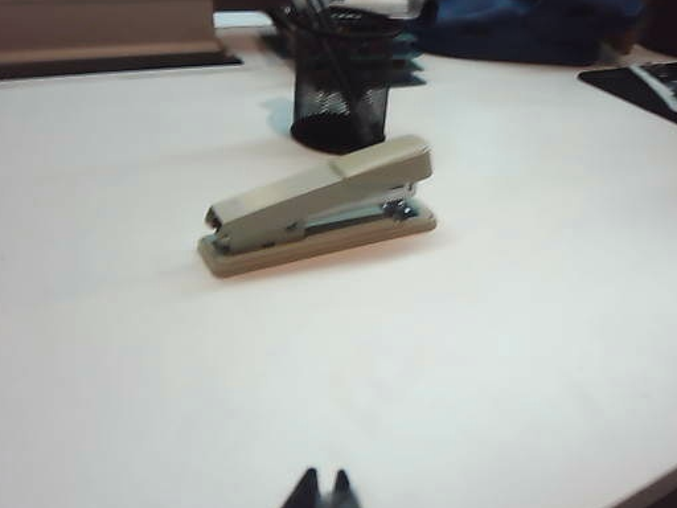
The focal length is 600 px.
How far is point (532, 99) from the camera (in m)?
0.661
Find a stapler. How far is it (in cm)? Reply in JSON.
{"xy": [355, 200], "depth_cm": 37.1}
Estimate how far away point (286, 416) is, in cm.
27.0
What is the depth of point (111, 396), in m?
0.268
